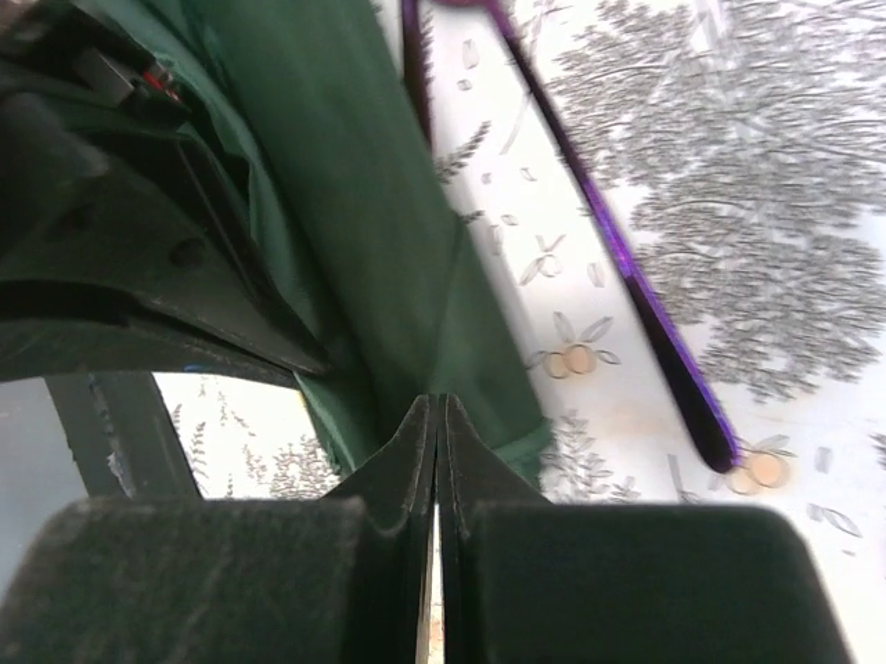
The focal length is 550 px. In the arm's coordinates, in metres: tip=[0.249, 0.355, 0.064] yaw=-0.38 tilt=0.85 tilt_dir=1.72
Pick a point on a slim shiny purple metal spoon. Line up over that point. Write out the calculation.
Slim shiny purple metal spoon: at (706, 421)
Going straight down, the gripper lands at: (501, 376)
Offset right in the picture ≈ 0.064 m
Offset up in the picture ≈ -0.006 m
Picture right, in the arm's axes = (cos(yaw), sin(yaw)) = (cos(-0.38), sin(-0.38)) = (0.929, -0.371)
Picture up, in the arm's axes = (-sin(yaw), cos(yaw)) = (0.371, 0.929)
Move = offset right × picture right + offset up × picture up = 0.064 × (0.929, -0.371) + (-0.006) × (0.371, 0.929) = (0.057, -0.029) m
New position = tip + move = (0.249, 0.355) + (0.057, -0.029) = (0.306, 0.326) m
Distance to move = √(0.057² + (-0.029)²) = 0.064 m
Already lined up (within 0.02 m)? 0.064 ≥ 0.02, so no
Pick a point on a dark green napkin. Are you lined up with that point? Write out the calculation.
Dark green napkin: at (367, 249)
Going straight down, the gripper lands at: (501, 376)
Offset right in the picture ≈ -0.054 m
Offset up in the picture ≈ 0.043 m
Picture right, in the arm's axes = (cos(yaw), sin(yaw)) = (cos(-0.38), sin(-0.38)) = (0.929, -0.371)
Picture up, in the arm's axes = (-sin(yaw), cos(yaw)) = (0.371, 0.929)
Move = offset right × picture right + offset up × picture up = -0.054 × (0.929, -0.371) + 0.043 × (0.371, 0.929) = (-0.034, 0.060) m
New position = tip + move = (0.249, 0.355) + (-0.034, 0.060) = (0.215, 0.415) m
Distance to move = √((-0.034)² + 0.060²) = 0.069 m
Lined up (within 0.02 m)? 0.069 ≥ 0.02, so no
